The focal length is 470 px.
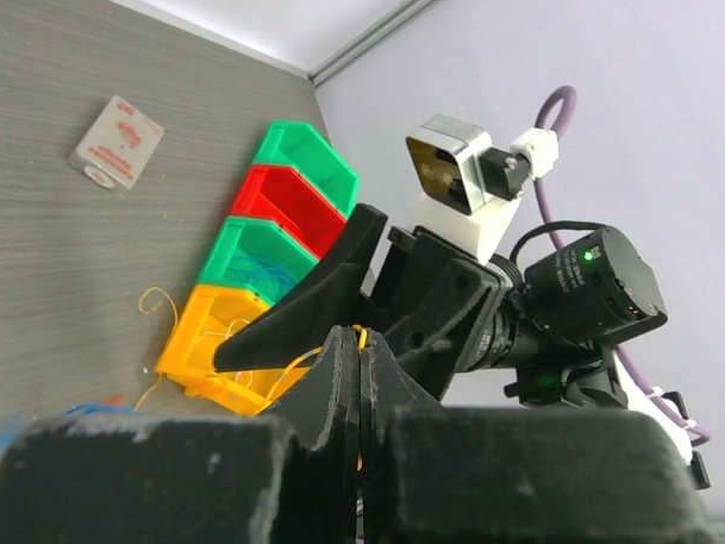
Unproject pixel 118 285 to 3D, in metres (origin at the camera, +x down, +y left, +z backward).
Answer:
(0.015, 0.276, -0.529)

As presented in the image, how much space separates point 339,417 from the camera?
0.253 feet

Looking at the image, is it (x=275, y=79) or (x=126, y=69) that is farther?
(x=275, y=79)

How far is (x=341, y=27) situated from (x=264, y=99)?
22.9 centimetres

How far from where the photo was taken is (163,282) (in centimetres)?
57.5

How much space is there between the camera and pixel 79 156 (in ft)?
1.700

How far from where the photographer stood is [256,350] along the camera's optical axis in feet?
0.817

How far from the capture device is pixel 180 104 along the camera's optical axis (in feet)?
2.269

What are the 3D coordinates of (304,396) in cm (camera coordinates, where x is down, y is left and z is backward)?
(2.4, 1.1, -8.9)

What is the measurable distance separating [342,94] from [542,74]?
0.424 m

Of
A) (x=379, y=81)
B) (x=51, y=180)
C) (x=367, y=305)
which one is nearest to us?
(x=367, y=305)

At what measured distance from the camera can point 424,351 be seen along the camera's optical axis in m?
0.216

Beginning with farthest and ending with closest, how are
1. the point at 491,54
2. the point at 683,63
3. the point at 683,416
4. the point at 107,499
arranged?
the point at 491,54, the point at 683,63, the point at 683,416, the point at 107,499

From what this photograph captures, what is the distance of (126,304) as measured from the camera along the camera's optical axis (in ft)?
1.739

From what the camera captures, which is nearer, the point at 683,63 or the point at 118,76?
the point at 118,76

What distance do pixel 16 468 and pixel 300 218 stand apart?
2.527 ft

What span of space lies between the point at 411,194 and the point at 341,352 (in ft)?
2.812

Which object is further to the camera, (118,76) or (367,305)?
(118,76)

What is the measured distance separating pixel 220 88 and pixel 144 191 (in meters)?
0.268

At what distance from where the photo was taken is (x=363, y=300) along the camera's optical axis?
0.906 ft

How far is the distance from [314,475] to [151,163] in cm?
65.4

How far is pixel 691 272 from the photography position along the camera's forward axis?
692mm

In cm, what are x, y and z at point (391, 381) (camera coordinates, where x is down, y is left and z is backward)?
(2.3, -0.6, -9.7)
